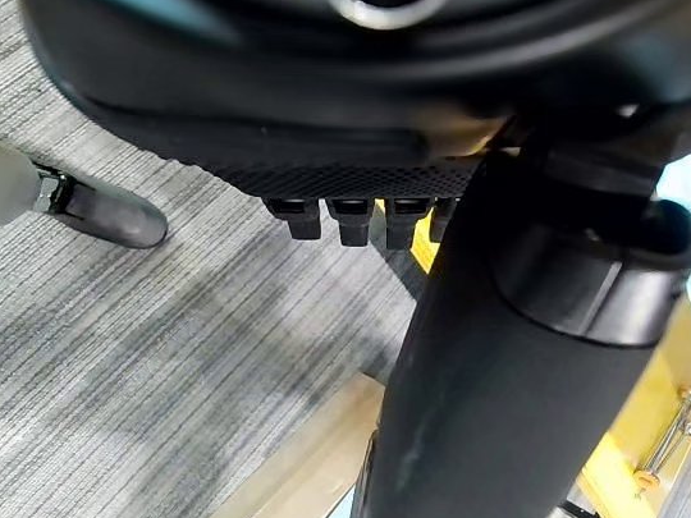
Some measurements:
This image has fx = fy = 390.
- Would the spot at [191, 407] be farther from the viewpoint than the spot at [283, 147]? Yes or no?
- Yes
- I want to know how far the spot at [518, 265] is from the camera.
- Roughly 6.3 centimetres
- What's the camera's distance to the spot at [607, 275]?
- Roughly 5.7 centimetres
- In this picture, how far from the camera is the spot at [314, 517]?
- Roughly 47.4 centimetres
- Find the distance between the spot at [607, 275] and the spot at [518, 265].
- Roughly 1.3 centimetres
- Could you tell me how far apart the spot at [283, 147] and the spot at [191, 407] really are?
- Roughly 57.3 centimetres
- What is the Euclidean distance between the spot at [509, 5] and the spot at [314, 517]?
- Roughly 55.6 centimetres
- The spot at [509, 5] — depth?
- Roughly 4.1 centimetres
